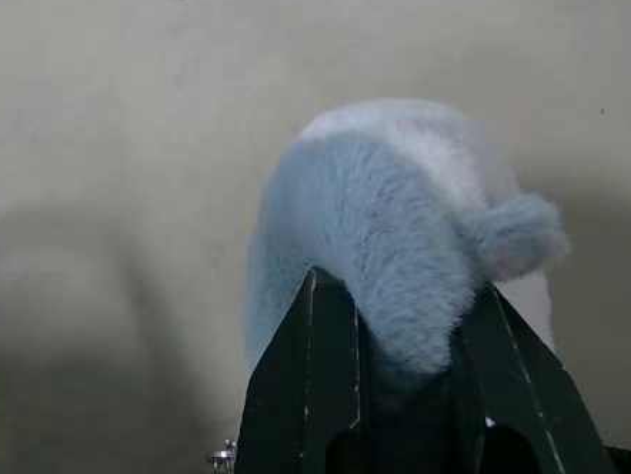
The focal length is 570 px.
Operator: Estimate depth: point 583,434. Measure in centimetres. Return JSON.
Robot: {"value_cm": 6.0}
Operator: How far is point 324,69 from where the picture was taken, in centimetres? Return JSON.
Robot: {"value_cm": 18.2}
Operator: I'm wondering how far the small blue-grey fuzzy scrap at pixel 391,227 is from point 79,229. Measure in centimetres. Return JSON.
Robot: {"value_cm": 15.5}
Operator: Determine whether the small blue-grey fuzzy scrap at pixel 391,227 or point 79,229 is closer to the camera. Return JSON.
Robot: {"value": "small blue-grey fuzzy scrap at pixel 391,227"}
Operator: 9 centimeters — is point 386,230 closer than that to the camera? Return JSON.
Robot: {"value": true}
